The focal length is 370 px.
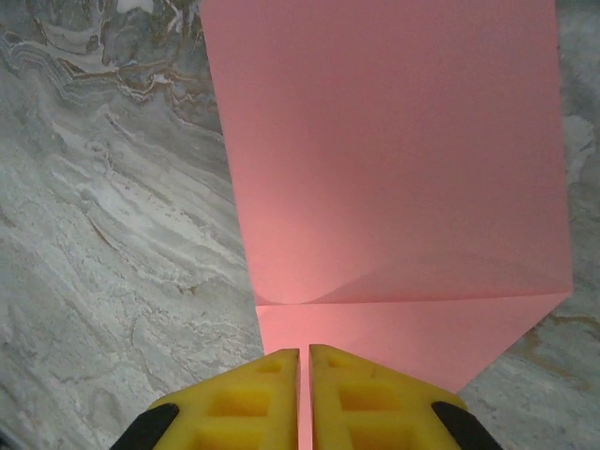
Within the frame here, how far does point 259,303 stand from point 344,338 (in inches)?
1.40

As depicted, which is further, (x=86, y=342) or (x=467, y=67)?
(x=86, y=342)

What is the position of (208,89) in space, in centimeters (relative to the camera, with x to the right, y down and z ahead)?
(-3.6, -5.3, 14.2)

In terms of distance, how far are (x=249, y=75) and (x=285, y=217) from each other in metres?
0.05

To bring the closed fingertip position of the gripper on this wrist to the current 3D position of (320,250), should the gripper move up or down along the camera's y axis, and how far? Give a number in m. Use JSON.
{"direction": "up", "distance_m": 0.027}

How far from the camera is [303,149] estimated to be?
12.6 cm

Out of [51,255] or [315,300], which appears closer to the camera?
[315,300]

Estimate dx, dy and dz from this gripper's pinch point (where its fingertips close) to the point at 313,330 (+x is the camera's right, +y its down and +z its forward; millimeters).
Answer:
(3, 3, 40)

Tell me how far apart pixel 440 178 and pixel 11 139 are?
0.24m

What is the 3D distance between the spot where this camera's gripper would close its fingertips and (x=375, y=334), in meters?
0.04

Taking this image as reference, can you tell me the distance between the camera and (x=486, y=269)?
107mm

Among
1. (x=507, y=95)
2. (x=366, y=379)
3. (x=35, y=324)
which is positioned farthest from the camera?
(x=35, y=324)

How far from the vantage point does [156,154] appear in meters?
0.16

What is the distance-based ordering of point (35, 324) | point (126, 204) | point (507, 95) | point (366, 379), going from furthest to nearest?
point (35, 324) > point (126, 204) > point (507, 95) > point (366, 379)

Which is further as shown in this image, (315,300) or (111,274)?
(111,274)

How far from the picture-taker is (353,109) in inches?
4.57

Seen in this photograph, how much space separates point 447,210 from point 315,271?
0.05 metres

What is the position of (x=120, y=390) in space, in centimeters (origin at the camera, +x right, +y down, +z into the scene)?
(-10.1, 9.3, 20.3)

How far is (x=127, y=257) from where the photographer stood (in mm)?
181

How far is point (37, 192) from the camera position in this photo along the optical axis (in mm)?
208

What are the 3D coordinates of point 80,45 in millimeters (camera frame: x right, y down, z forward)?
(-104, -85, 171)

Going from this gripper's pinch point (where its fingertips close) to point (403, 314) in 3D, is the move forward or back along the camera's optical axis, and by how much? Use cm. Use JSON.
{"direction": "forward", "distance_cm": 2.6}

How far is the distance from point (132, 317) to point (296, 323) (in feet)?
0.33

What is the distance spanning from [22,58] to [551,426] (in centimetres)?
28.0

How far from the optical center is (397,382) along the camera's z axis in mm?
71

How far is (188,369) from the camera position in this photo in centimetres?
17.4

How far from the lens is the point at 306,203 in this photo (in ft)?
0.42
